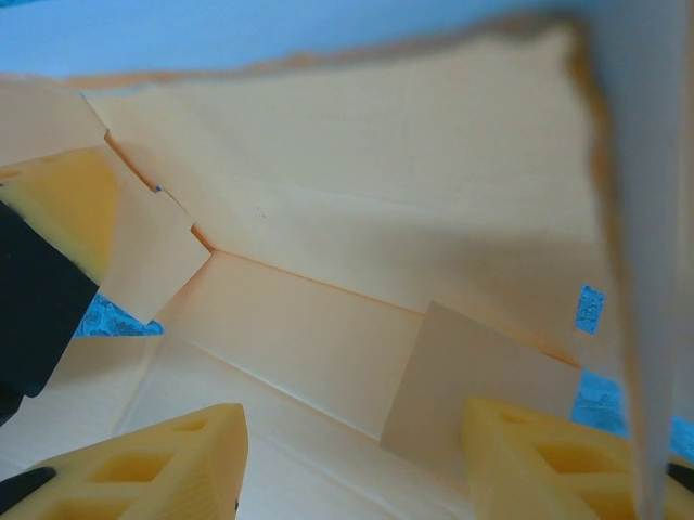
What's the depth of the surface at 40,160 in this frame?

About 12.0 cm from the camera.

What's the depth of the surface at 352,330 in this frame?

About 13.9 cm from the camera.

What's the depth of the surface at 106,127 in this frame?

About 13.0 cm from the camera.

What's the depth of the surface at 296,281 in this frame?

About 15.5 cm from the camera.

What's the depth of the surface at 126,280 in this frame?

About 14.7 cm from the camera.

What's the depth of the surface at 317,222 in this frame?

About 11.7 cm from the camera.

